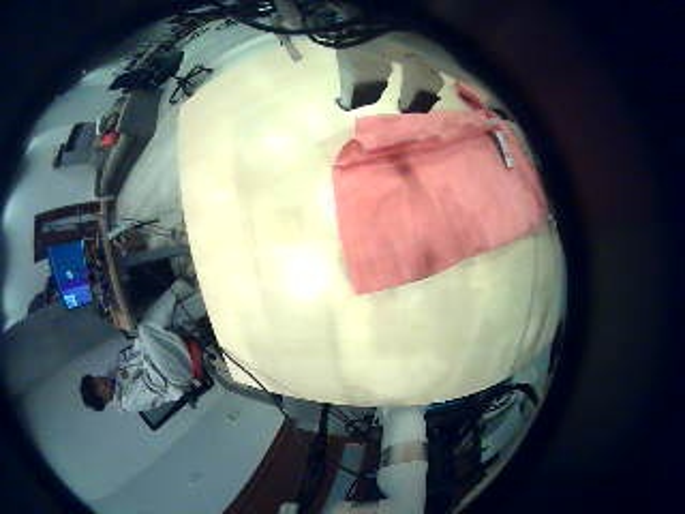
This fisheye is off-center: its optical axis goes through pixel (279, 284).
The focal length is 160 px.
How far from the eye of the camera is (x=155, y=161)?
4.517ft

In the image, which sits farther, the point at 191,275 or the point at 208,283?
the point at 191,275

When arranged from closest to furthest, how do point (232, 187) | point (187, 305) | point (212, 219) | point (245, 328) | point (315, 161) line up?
1. point (315, 161)
2. point (232, 187)
3. point (212, 219)
4. point (245, 328)
5. point (187, 305)

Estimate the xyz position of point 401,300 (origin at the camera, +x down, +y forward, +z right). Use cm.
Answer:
(2.1, 17.9, 15.9)

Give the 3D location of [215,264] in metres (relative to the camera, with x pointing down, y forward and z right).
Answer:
(-0.040, 0.295, -0.125)

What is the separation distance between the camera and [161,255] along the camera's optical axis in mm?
887

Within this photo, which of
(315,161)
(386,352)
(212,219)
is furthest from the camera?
(212,219)

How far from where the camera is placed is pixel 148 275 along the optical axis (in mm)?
1461

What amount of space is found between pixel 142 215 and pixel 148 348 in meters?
2.110

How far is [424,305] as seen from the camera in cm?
16.5

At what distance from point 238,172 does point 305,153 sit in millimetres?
110

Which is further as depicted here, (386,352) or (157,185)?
(157,185)

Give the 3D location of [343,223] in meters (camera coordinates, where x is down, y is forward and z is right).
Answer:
(-0.068, 0.163, 0.070)

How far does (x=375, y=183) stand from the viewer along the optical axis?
0.460 ft

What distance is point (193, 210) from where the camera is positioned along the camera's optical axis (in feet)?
0.927

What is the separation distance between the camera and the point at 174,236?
149.4 cm

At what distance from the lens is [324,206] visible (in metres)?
0.187

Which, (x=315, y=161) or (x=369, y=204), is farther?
(x=315, y=161)

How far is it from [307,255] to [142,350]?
1261 millimetres

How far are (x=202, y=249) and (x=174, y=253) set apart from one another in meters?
0.896

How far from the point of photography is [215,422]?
1.320 meters

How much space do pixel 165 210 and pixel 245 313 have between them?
1.911 m

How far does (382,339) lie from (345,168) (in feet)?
0.763
